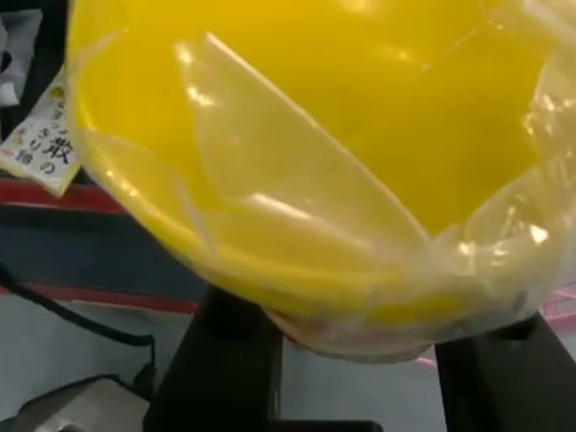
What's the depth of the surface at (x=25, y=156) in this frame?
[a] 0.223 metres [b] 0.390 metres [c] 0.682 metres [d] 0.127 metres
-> c
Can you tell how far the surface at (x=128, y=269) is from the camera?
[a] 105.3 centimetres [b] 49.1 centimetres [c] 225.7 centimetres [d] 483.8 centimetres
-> a
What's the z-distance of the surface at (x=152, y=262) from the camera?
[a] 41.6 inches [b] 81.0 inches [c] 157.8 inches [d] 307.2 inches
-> a
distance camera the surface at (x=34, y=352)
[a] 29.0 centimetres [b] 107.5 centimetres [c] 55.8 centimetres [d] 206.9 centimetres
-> b
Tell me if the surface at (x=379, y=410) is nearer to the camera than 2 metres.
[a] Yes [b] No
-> a
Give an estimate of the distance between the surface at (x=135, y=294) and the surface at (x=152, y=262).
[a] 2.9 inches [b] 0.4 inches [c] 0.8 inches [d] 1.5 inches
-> a
